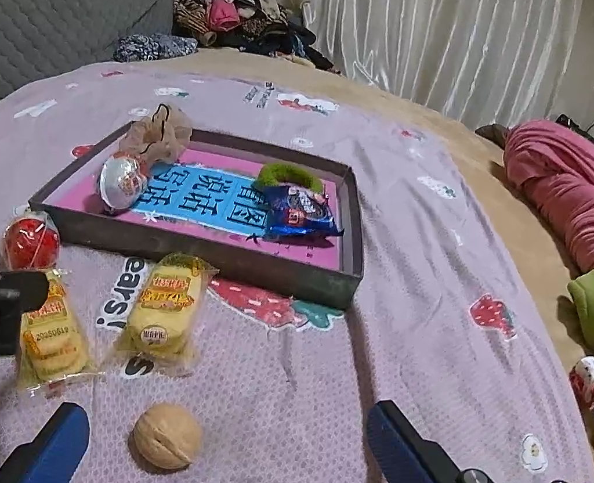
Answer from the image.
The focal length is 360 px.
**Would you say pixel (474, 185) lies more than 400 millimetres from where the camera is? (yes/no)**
yes

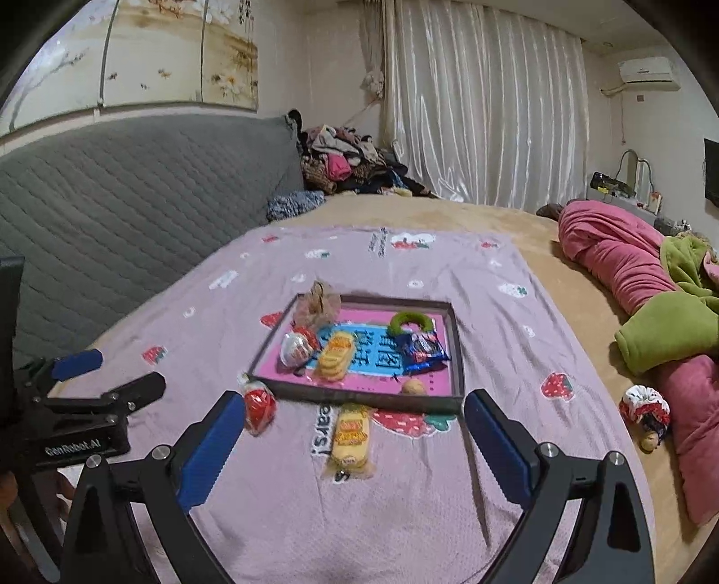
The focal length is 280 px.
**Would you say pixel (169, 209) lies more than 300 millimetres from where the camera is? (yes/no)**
yes

